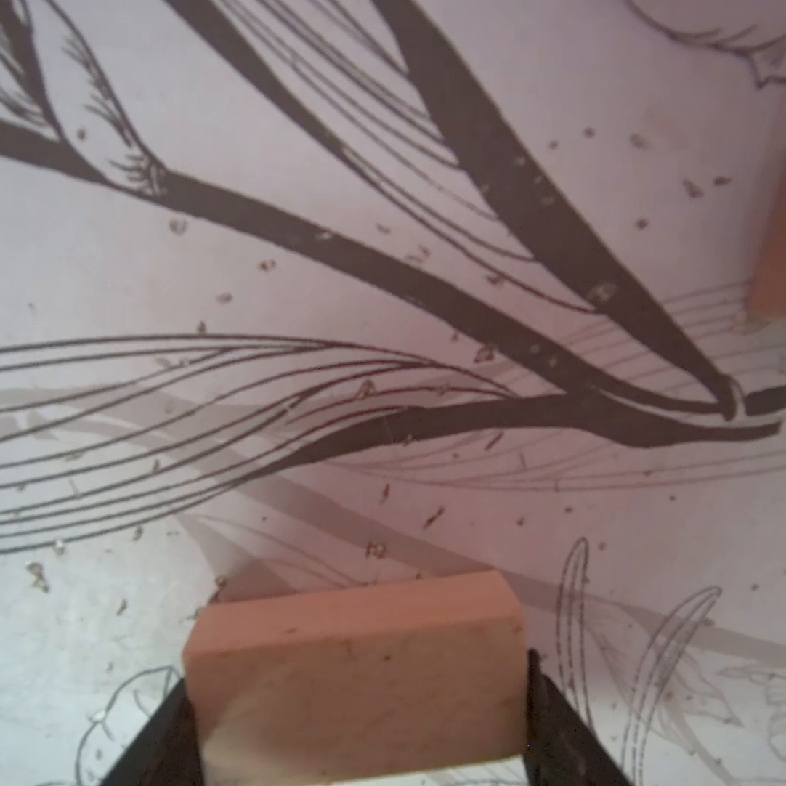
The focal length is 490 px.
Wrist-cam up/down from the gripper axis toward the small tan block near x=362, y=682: up
